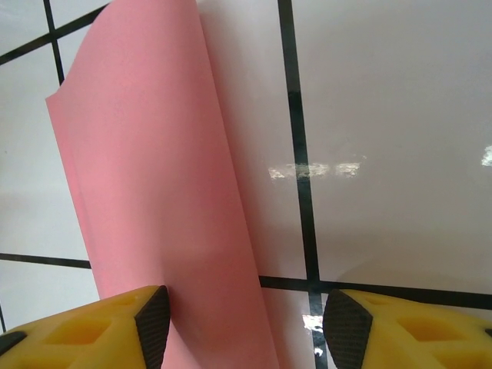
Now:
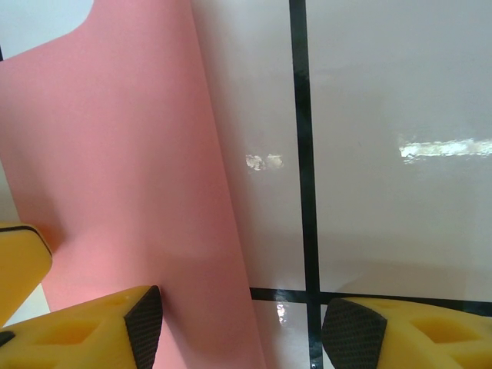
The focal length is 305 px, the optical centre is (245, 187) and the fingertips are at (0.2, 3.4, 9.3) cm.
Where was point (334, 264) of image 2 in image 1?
[332, 256]
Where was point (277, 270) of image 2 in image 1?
[281, 262]
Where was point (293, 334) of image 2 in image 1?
[297, 320]
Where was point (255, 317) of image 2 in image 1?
[264, 304]
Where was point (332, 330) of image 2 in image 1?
[330, 318]
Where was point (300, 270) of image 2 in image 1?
[301, 261]
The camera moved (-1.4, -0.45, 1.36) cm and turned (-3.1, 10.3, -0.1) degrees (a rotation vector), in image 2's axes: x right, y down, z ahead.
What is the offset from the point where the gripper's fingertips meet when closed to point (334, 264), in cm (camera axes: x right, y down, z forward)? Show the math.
Same point in image 1: (332, 256)
Lens distortion: small
With the camera's turn undone = (332, 256) rotated by (3.1, -10.3, 0.1) degrees = (274, 237)
Disparity in x = 274 - 334 = -60 px
Pixels from centre = 274 - 245 = 29 px
Depth = (focal length * move right - pixels from centre * move ahead) / disparity = (305 * (-1.4) - 29 * 1.36) / (-60) = (-427 - 39.44) / (-60) = -466.44 / (-60) = 7.8 cm
Right of the camera = (x - centre x) * depth / focal length = (334 - 245) * 7.8 / 305 = 2.3 cm
Down from the camera = (y - centre y) * depth / focal length = (264 - 187) * 7.8 / 305 = 2.0 cm
From the fingertips = (right, down, depth) - fingertips = (2.3, 2.0, 7.8) - (0.2, 3.4, 9.3) = (2.1, -1.4, -1.5) cm
Between the fingers? no
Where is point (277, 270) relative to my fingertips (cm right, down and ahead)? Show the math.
Same point in image 1: (281, 262)
Lens distortion: small
With the camera's turn undone = (281, 262) rotated by (3.1, -10.3, 0.1) degrees = (226, 244)
Disparity in x = 226 - 277 = -51 px
Pixels from centre = 226 - 245 = -19 px
Depth = (focal length * move right - pixels from centre * move ahead) / disparity = (305 * (-1.4) - (-19) * 1.36) / (-51) = (-427 - (-25.84)) / (-51) = -401.16 / (-51) = 7.9 cm
Right of the camera = (x - centre x) * depth / focal length = (277 - 245) * 7.9 / 305 = 0.8 cm
Down from the camera = (y - centre y) * depth / focal length = (270 - 187) * 7.9 / 305 = 2.1 cm
From the fingertips = (right, down, depth) - fingertips = (0.8, 2.1, 7.9) - (0.2, 3.4, 9.3) = (0.6, -1.3, -1.4) cm
Between the fingers? maybe
